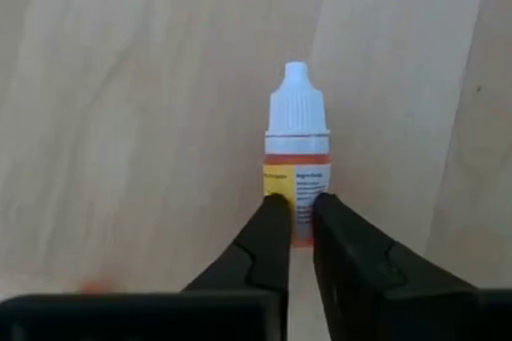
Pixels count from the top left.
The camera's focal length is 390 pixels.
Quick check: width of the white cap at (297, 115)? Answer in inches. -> Close to 0.6 inches.
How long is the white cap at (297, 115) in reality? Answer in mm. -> Around 21 millimetres long.
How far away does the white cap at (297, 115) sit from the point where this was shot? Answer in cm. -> Estimated at 10.6 centimetres.
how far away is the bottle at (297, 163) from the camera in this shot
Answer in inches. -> That's 4.1 inches.
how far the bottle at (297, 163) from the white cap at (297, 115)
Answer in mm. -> About 13 millimetres.
